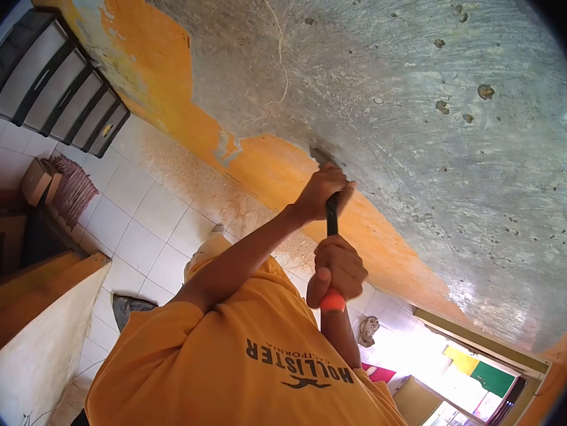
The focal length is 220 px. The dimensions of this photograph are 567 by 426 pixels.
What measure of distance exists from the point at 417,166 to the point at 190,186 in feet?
4.40

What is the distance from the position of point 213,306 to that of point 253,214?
1.20 meters

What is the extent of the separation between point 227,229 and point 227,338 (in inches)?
49.30

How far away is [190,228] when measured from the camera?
1.35 m

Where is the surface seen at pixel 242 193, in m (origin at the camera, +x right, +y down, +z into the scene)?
(-0.275, -0.130, 1.457)

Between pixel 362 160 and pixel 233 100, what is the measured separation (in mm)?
308

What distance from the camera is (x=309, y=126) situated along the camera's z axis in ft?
1.27

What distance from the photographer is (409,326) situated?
224.1 cm

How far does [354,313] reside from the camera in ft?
5.93

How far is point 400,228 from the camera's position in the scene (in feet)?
1.75

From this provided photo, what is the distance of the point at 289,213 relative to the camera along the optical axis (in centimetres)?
42.6

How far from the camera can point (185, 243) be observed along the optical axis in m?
1.35

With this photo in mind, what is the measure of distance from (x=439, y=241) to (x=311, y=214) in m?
0.34

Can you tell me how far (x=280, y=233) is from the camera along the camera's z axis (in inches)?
15.93

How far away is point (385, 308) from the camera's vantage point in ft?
6.62

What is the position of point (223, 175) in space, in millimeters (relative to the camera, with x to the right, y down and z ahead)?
(-388, -246, 1376)

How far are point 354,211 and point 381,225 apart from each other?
9.5 cm

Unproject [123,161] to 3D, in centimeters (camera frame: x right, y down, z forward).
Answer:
(-108.1, -36.1, 116.4)
